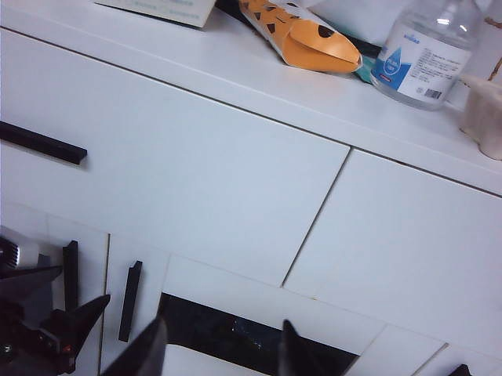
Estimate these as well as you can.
Prompt: What is the depth gap between the gripper fingertips and the horizontal black bar handle located at (20, 136), along the approach direction only?
Response: 23.5 cm

Prompt: The horizontal black bar handle located at (20, 136) is to the right of the end effector, true?
Response: No

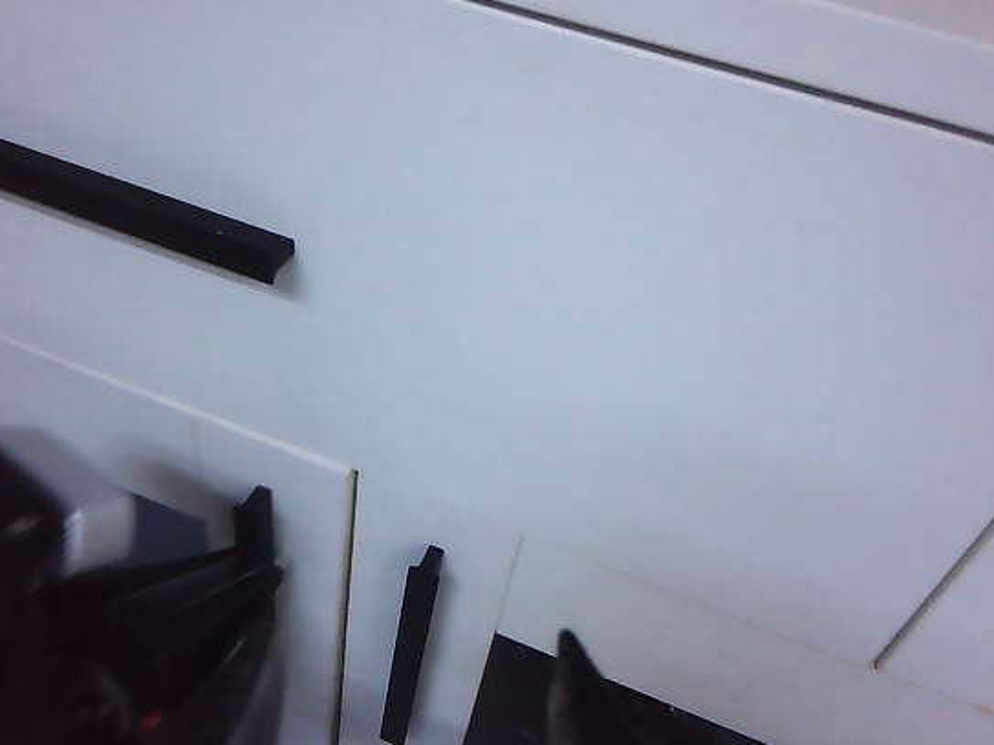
Prompt: What is the depth gap between the gripper fingertips and the horizontal black bar handle located at (90, 194), along the approach direction only?
Response: 18.6 cm

Prompt: The horizontal black bar handle located at (90, 194) is to the right of the end effector, true?
Response: No

